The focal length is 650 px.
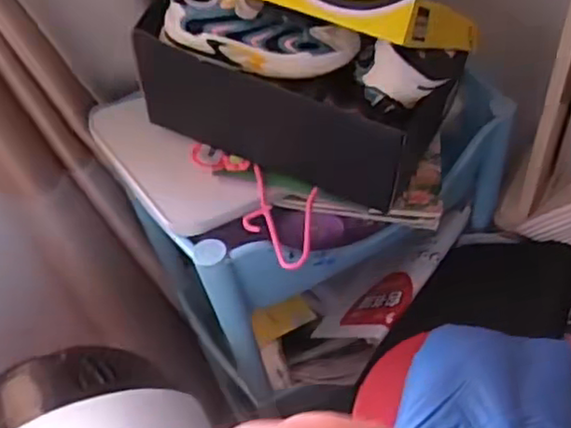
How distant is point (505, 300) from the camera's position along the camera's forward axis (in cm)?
77.7

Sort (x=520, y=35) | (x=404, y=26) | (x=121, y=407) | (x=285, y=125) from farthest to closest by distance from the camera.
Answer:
(x=285, y=125) → (x=520, y=35) → (x=121, y=407) → (x=404, y=26)

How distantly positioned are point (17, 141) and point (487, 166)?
1.752 feet

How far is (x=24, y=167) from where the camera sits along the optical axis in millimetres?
816

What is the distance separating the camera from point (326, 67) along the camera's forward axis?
645 mm

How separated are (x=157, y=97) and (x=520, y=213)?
452 millimetres

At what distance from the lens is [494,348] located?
0.640 metres

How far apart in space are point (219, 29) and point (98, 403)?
14.18 inches

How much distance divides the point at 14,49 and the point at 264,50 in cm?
24.7

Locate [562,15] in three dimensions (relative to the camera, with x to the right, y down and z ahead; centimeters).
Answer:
(28.0, -20.3, 64.5)

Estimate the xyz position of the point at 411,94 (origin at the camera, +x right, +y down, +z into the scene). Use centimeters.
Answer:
(11.8, -10.9, 60.5)

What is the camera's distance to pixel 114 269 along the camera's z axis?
0.929 metres

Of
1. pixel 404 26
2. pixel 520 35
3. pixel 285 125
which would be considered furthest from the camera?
pixel 285 125

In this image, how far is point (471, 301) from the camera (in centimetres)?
81.7

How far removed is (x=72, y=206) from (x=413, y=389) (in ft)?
1.572

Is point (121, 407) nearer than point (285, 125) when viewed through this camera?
Yes

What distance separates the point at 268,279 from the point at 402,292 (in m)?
0.186

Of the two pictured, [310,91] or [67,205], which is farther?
[67,205]

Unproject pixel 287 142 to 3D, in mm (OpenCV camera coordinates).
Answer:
(8, -81, 790)

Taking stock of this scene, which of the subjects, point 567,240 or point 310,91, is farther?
point 567,240

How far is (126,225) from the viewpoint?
0.895m

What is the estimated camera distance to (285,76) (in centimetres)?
65.7

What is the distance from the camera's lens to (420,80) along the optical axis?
58.5cm
